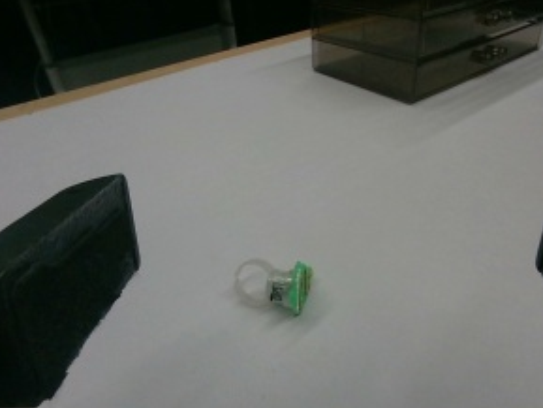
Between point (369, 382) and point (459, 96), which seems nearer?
point (369, 382)

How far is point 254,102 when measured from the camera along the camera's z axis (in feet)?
1.23

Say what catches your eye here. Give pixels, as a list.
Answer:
- ring (275, 288)

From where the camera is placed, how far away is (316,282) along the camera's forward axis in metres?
0.19

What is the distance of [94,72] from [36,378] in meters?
1.45

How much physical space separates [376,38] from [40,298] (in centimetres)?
34.7

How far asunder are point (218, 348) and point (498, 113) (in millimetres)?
293

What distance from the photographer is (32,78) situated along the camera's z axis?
133.1 centimetres

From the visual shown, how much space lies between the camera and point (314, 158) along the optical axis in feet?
0.94

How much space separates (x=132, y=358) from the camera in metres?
0.17

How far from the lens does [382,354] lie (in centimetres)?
15.7

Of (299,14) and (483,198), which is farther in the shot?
(299,14)

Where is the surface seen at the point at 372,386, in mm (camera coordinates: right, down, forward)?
(37, 67, 146)

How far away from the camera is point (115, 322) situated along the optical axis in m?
0.18

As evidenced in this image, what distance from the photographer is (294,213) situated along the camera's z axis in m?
0.24

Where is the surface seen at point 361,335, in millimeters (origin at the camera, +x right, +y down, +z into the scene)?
(37, 54, 165)

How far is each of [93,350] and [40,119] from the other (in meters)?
0.28

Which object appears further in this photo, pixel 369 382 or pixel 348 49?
pixel 348 49
